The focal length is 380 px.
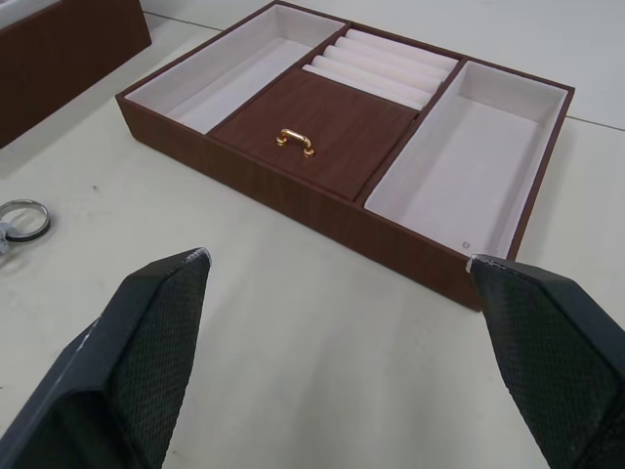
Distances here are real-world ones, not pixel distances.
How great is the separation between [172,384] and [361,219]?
11.6 cm

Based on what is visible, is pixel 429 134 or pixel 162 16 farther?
pixel 162 16

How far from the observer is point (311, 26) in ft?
0.94

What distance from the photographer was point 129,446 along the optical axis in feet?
0.20

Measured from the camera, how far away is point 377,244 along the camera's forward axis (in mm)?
178

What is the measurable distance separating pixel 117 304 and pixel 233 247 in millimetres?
121

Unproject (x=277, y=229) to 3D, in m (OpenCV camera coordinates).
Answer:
(-0.017, -0.002, 0.198)

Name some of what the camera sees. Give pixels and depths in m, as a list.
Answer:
- tray (341, 138): 0.199 m

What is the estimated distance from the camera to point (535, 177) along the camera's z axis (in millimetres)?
195

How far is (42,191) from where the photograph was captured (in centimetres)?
20.8

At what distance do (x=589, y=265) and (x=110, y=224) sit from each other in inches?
9.60

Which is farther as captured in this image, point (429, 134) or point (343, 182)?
point (429, 134)

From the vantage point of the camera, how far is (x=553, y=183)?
0.23 metres

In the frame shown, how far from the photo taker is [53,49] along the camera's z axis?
9.12 inches

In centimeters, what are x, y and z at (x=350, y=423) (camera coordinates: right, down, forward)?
(1.4, 7.0, 14.1)

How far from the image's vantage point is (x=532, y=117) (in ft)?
0.81

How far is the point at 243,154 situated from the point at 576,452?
0.17 meters

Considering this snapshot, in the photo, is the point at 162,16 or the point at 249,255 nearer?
the point at 249,255
